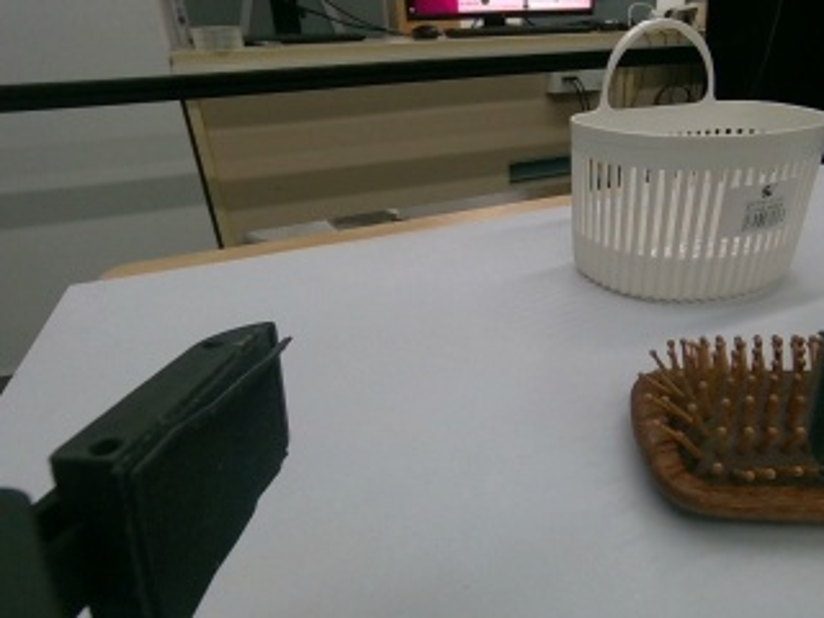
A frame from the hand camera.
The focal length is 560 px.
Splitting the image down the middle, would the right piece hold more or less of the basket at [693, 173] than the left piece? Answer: more
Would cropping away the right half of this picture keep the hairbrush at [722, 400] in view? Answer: no
